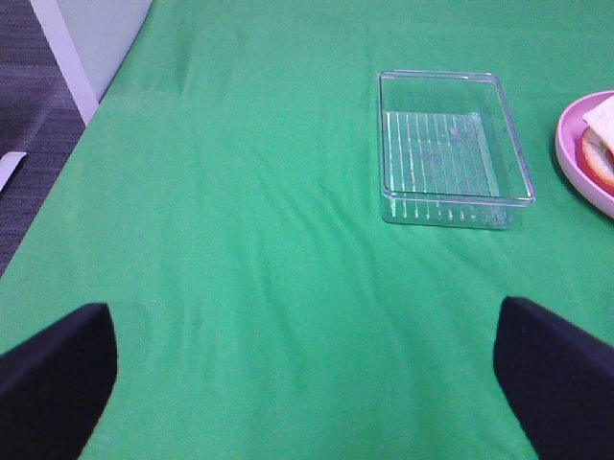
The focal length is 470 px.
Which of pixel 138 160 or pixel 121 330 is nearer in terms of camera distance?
pixel 121 330

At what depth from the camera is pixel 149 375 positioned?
36.3 cm

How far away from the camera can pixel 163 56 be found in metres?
0.640

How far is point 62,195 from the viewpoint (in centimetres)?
47.9

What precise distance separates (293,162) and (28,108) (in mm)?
1507

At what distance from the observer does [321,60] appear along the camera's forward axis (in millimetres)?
638

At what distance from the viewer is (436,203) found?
1.435 ft

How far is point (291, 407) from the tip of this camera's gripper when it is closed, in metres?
0.254

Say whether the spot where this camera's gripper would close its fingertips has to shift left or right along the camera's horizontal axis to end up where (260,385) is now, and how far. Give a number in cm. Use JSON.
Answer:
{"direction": "left", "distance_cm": 3.4}

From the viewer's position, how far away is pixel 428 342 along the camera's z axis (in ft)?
1.248

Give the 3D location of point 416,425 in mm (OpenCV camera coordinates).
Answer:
(80, 155, 341)

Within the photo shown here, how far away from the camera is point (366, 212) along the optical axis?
467 millimetres

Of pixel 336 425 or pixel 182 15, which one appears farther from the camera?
pixel 182 15

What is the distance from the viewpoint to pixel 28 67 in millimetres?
1805

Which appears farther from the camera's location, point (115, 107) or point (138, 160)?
point (115, 107)

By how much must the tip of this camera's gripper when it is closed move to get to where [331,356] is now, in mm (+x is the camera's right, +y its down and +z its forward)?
(21, 84, 252)

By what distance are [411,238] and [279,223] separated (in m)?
0.126

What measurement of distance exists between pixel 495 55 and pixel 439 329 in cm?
42.9

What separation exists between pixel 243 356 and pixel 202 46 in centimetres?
45.4

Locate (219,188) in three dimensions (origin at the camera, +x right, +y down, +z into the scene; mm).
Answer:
(-88, -21, 487)

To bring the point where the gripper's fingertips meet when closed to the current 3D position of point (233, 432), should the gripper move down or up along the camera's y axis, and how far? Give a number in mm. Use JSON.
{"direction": "down", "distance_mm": 127}

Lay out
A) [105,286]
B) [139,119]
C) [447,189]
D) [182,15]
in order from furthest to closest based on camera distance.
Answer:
[182,15]
[139,119]
[447,189]
[105,286]

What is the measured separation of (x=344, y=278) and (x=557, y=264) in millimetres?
194

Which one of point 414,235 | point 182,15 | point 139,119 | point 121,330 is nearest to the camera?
point 121,330

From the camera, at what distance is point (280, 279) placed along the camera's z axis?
1.367 feet

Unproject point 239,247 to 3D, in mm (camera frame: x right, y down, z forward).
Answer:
(-61, 36, 438)

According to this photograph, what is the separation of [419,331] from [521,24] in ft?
1.748
